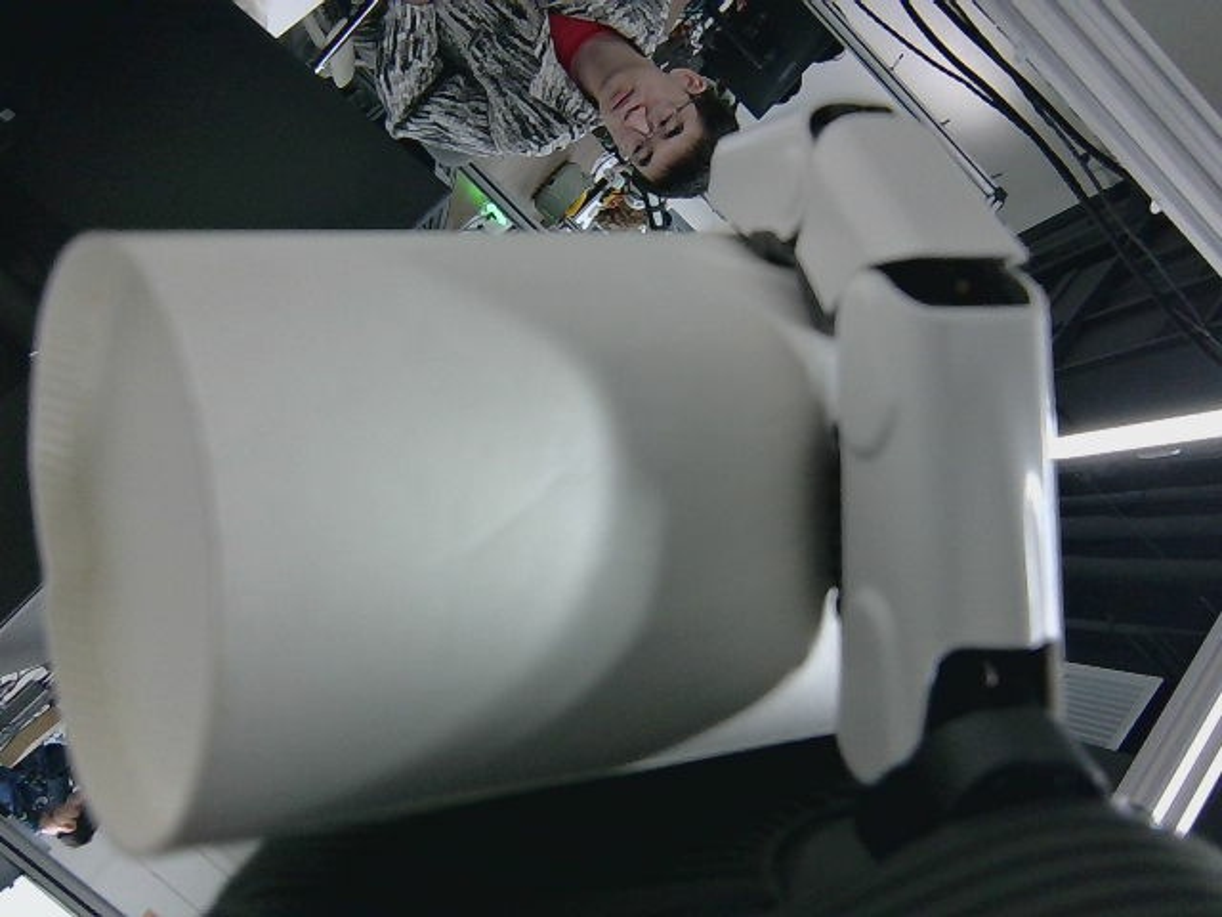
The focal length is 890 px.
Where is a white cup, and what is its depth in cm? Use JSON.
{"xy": [422, 520], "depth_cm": 8.5}
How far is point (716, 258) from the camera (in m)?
0.115
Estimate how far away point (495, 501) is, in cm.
8.8
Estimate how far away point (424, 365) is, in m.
0.089
